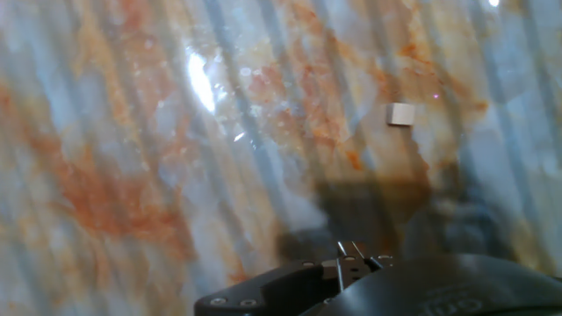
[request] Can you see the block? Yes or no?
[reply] yes
